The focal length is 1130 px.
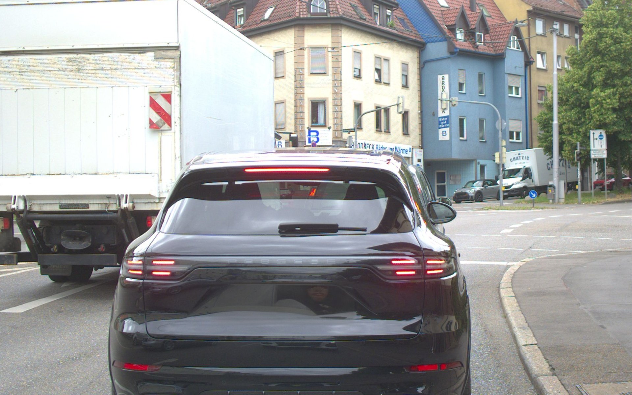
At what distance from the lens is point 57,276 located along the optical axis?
48.3 feet

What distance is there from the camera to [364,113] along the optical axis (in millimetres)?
71321

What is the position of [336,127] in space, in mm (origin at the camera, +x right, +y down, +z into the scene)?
(1363, -4039, 69018)

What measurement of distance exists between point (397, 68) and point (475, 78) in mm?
7211

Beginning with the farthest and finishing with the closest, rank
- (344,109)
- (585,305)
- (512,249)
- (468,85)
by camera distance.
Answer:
(468,85) > (344,109) > (512,249) > (585,305)

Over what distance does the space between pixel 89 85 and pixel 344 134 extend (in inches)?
2222

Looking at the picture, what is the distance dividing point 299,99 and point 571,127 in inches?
648

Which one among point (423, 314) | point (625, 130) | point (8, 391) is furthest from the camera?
point (625, 130)

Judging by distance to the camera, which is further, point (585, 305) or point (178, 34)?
point (178, 34)

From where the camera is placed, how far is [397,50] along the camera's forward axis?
74575 millimetres

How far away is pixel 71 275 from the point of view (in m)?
14.7

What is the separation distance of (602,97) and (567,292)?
53.3m

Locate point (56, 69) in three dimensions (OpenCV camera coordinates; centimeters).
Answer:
(-294, -141, 1289)

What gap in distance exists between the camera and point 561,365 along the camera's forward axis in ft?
27.6

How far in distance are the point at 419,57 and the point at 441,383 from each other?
72845 millimetres

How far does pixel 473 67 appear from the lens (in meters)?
78.9

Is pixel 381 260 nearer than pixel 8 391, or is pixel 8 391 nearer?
pixel 381 260

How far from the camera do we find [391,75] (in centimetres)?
7382

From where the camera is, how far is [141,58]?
12.8 meters

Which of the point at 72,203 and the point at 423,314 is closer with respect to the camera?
the point at 423,314

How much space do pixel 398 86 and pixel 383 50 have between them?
2.91 m

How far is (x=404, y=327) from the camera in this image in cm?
554

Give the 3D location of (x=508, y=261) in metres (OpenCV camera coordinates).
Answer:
(3.22, 1.12, 18.61)
